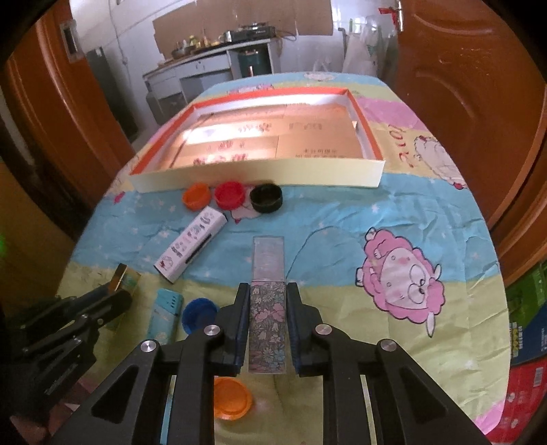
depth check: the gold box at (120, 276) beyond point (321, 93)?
no

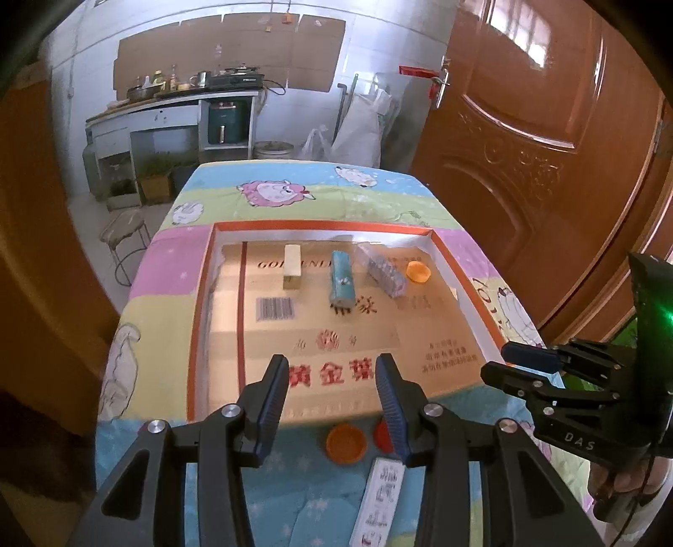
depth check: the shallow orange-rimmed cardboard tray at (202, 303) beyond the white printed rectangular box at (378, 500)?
yes

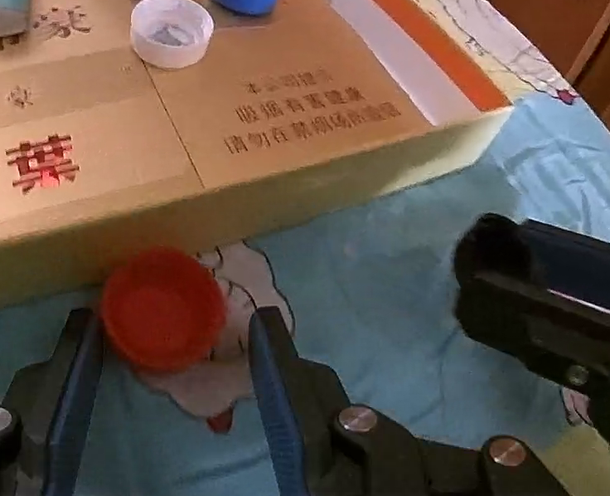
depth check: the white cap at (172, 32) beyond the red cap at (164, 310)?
yes

